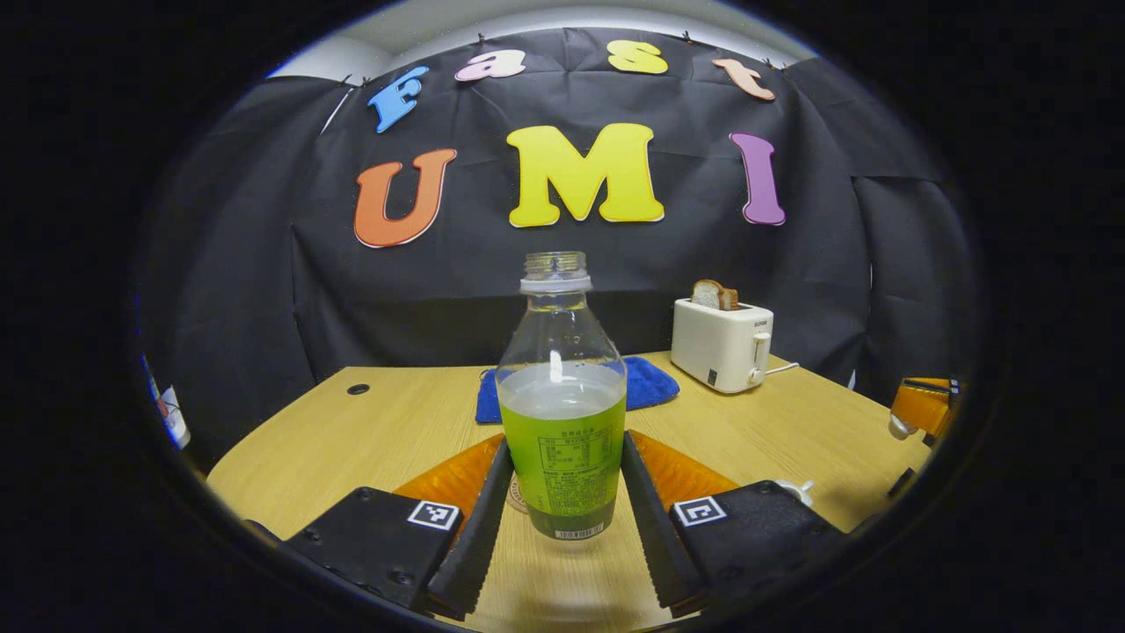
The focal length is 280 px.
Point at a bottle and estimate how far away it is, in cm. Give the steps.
Position in the image: (560, 372)
Edges: (498, 395), (625, 395)
Apparent size = 625 − 498 = 127 px
Actual size ≈ 4.9 cm
Depth = focal length × actual size / apparent size = 280 × 4.9 / 127 = 10.8 cm
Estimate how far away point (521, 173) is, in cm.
52.1
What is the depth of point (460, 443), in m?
0.311
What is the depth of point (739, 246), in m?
0.555
